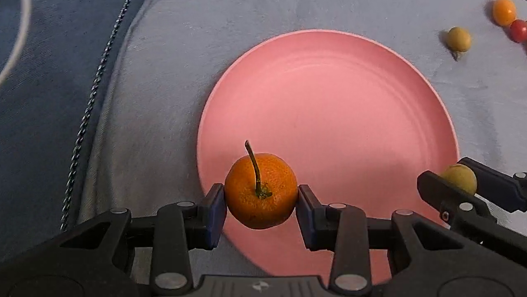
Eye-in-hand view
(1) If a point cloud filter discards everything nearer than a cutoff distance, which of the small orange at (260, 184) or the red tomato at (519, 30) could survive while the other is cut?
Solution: the red tomato
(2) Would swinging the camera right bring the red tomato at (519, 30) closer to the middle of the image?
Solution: yes
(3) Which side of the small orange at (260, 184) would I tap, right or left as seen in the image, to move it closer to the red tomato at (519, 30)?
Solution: left
